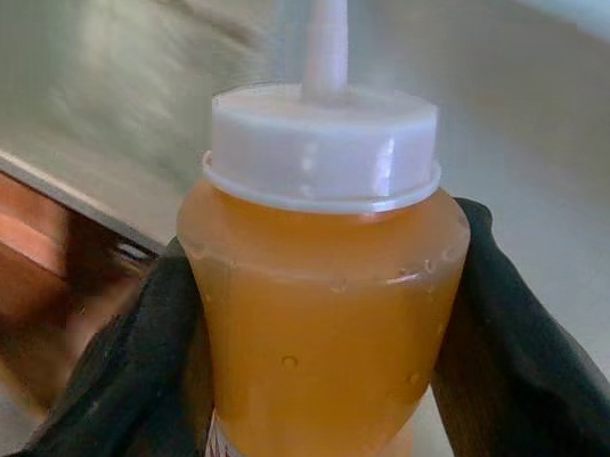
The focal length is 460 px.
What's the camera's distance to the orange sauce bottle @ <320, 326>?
2.4 inches
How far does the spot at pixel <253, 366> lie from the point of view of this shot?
2.7 inches
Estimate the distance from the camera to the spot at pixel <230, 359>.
2.7 inches
